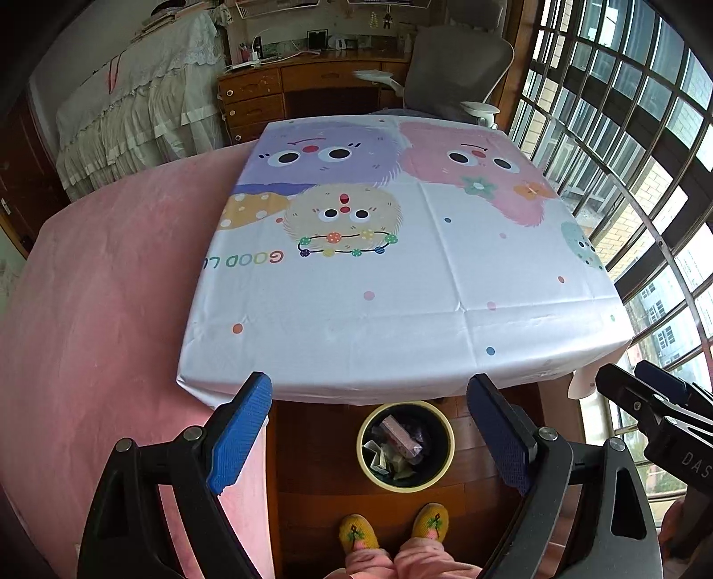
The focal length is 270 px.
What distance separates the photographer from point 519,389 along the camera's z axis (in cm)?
90.9

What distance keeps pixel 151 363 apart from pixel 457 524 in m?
1.02

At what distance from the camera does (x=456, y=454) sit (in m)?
0.82

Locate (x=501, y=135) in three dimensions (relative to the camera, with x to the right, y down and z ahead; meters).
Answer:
(0.397, -0.503, 0.630)

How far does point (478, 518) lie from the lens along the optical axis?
69.3cm

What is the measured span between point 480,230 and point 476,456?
0.81 meters

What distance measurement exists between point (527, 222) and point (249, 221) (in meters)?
0.48

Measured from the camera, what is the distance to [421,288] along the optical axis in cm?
34.5

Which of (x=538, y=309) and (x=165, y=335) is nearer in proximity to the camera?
(x=538, y=309)

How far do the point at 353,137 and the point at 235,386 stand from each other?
1.833ft

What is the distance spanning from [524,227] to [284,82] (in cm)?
135.7

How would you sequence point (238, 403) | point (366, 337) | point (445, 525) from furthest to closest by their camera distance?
point (445, 525)
point (366, 337)
point (238, 403)

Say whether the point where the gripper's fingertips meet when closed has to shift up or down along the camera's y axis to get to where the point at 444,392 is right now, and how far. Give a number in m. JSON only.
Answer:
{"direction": "down", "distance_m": 0.080}

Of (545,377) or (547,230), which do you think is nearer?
(545,377)

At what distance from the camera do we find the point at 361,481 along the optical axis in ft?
2.56

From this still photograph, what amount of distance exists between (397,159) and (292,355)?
43.1cm

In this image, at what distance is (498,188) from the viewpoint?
18.62 inches

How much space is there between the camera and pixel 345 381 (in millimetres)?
287

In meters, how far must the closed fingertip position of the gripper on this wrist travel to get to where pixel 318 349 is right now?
0.18

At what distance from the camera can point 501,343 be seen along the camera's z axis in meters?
0.31

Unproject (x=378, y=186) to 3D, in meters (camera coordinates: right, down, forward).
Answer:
(0.019, -0.207, 0.449)

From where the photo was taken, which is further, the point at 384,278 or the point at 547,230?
the point at 547,230

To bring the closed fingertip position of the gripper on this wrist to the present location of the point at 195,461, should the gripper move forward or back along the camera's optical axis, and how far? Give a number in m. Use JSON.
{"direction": "back", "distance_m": 0.072}

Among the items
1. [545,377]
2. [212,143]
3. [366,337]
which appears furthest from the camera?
[212,143]

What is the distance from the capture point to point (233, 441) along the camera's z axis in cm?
7.5

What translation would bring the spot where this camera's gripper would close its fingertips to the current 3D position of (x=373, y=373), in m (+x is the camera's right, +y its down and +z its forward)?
(0.007, 0.039, 0.160)

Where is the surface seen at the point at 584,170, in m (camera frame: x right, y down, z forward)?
(1.478, -0.913, 1.256)
